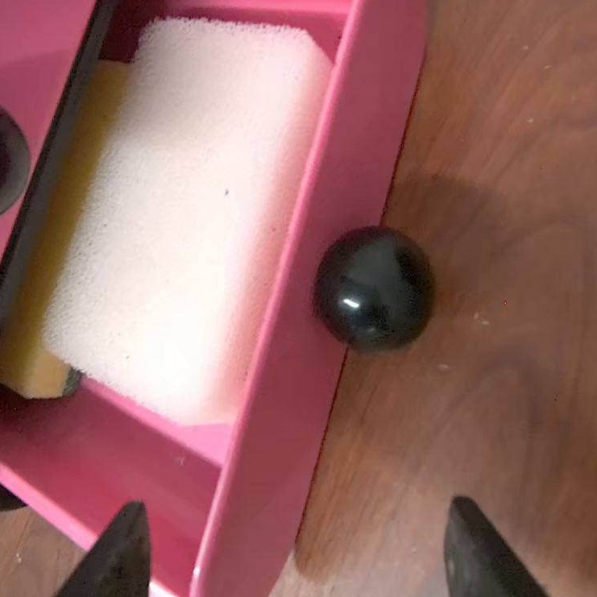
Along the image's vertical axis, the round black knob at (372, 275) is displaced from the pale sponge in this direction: down.
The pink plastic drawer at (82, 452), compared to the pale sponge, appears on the left side in the image.
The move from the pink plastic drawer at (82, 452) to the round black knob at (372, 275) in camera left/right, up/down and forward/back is 8.7 centimetres right, 5.7 centimetres up and 4.4 centimetres back.
